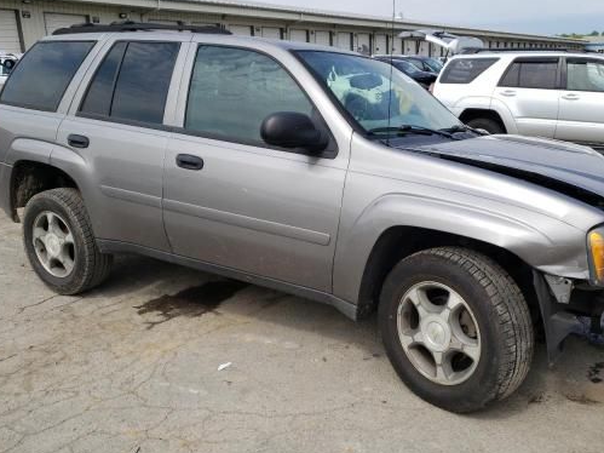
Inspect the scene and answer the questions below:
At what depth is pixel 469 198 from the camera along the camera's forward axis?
106 inches

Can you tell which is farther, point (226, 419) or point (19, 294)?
point (19, 294)

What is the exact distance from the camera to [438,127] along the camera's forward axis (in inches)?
147

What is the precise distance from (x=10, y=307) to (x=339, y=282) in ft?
8.19

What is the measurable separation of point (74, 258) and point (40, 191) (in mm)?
714

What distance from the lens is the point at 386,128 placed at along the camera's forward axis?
3.30 metres

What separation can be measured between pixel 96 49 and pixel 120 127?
720 mm

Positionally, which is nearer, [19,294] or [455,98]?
[19,294]

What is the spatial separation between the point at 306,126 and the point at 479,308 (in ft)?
3.97

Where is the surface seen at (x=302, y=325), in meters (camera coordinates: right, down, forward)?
(0.00, 0.64, 3.85)

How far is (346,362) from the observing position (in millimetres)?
3362

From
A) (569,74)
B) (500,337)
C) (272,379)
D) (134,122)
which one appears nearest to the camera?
(500,337)

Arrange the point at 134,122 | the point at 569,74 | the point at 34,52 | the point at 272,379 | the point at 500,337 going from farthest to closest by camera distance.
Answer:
1. the point at 569,74
2. the point at 34,52
3. the point at 134,122
4. the point at 272,379
5. the point at 500,337

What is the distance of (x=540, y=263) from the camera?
2518mm

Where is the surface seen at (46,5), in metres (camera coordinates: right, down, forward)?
(-9.98, -8.65, 23.87)

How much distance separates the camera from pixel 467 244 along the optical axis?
9.44 ft

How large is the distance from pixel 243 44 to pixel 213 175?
2.64 ft

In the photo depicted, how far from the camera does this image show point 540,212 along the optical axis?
2.54 metres

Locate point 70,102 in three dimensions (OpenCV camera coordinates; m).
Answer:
(-1.59, -0.86, 4.19)

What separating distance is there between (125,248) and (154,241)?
32cm

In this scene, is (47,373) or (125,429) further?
(47,373)

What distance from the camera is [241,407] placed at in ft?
9.61

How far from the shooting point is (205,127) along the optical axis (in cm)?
354
